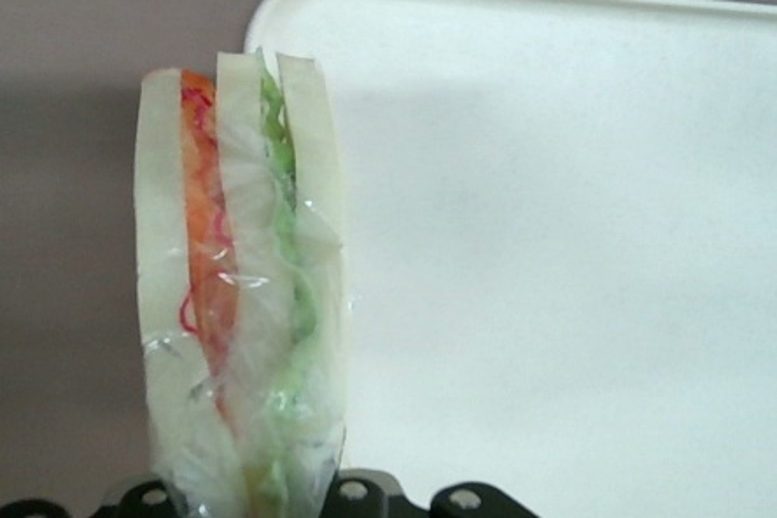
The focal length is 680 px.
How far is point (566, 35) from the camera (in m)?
0.278
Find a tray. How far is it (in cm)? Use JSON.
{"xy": [630, 272], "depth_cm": 30.2}
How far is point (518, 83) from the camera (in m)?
0.282
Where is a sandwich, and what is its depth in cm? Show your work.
Position in the image: (242, 359)
Edges: (143, 342), (342, 333)
Apparent size = √((342 − 143)² + (342 − 333)²) = 199 px
Real size ≈ 4.3 cm
Depth = focal length × real size ÷ apparent size = 680 × 4.3 ÷ 199 = 14.7 cm
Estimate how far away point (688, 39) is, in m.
0.279
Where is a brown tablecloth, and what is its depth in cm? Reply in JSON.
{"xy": [2, 46], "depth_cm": 27.6}
